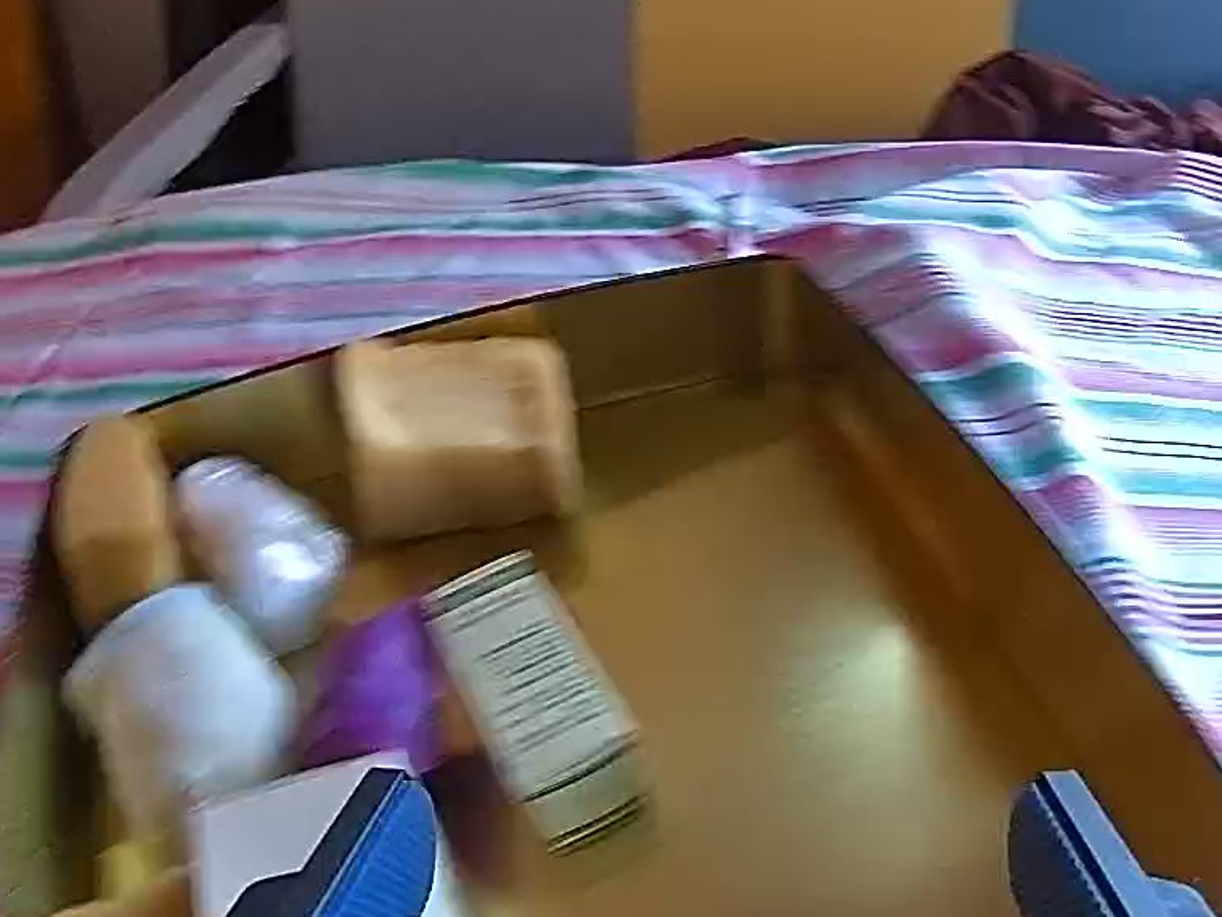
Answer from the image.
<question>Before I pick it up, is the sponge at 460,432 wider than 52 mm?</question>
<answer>yes</answer>
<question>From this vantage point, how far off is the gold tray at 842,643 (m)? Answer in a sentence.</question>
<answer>From the lens, the gold tray at 842,643 is about 0.293 m away.</answer>
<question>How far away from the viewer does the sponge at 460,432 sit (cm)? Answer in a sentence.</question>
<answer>In this image, the depth of the sponge at 460,432 is roughly 29.9 cm.</answer>
